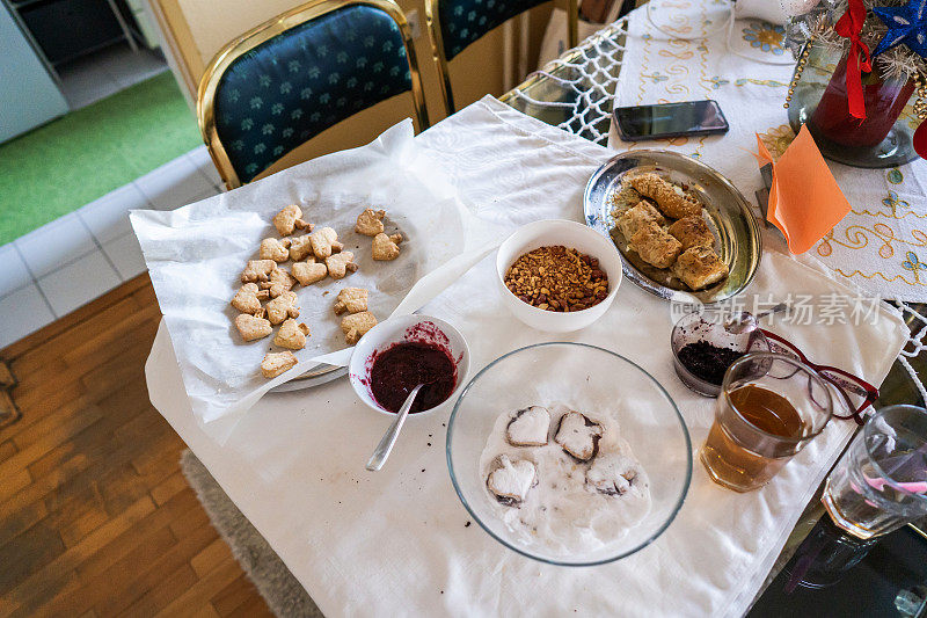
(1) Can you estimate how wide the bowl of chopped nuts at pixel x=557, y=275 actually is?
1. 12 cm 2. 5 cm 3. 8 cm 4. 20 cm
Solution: 1. 12 cm
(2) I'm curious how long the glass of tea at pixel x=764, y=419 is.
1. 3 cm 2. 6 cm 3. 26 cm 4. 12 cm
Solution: 4. 12 cm
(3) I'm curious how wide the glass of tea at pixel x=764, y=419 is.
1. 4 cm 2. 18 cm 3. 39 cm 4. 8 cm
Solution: 4. 8 cm
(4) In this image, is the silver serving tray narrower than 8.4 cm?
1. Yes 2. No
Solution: 2. No
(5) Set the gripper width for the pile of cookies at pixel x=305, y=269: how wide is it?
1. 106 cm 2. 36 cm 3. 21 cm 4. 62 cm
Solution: 3. 21 cm
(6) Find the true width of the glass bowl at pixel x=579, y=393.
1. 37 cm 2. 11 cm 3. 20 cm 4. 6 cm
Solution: 3. 20 cm
